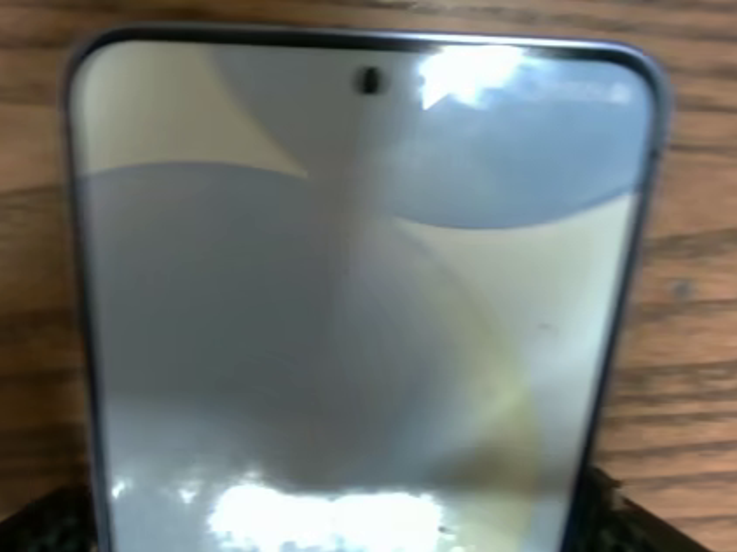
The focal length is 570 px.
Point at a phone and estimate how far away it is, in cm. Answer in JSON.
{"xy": [360, 194], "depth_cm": 7.0}
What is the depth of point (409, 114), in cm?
6.7
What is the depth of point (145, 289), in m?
0.074
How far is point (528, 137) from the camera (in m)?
0.069
